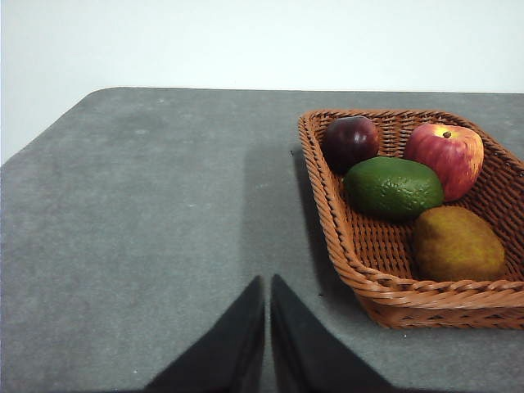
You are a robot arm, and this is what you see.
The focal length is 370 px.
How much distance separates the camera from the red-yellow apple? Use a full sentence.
The red-yellow apple is at a depth of 0.337 m.
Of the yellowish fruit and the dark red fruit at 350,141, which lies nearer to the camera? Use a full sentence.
Looking at the yellowish fruit and the dark red fruit at 350,141, the camera sits closer to the yellowish fruit.
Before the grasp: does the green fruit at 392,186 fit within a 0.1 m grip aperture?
Yes
